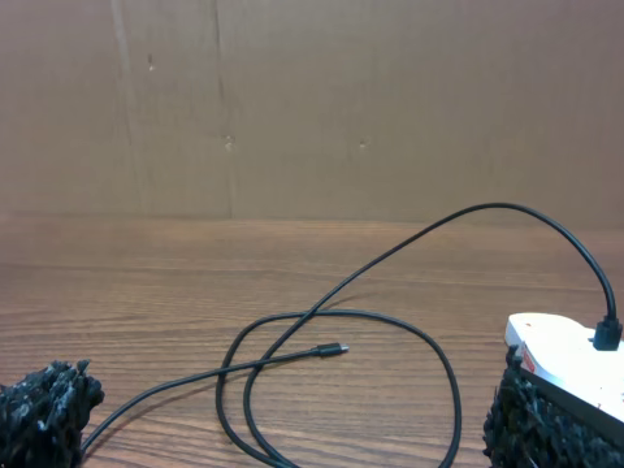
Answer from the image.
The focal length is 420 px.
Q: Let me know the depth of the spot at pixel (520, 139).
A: 0.569 metres.
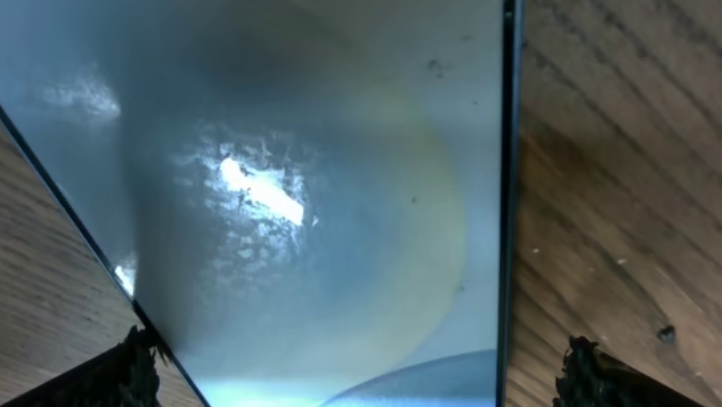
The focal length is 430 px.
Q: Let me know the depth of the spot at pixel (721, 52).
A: 0.068 metres.
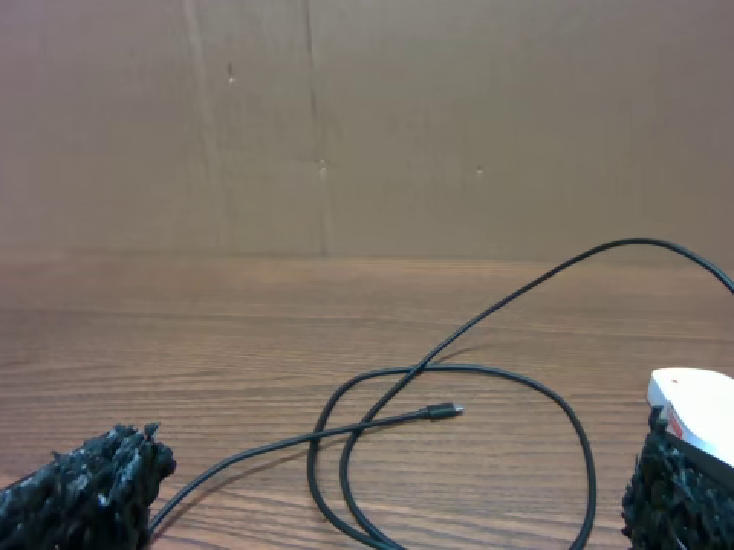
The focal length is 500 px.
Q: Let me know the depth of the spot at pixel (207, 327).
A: 0.513 metres.
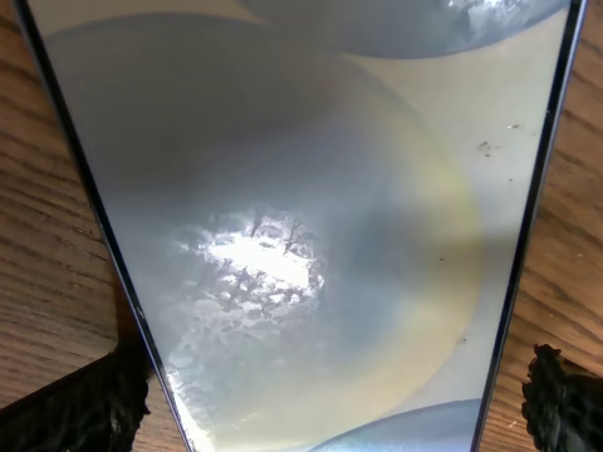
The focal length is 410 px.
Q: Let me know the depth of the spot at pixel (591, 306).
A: 0.093 metres.
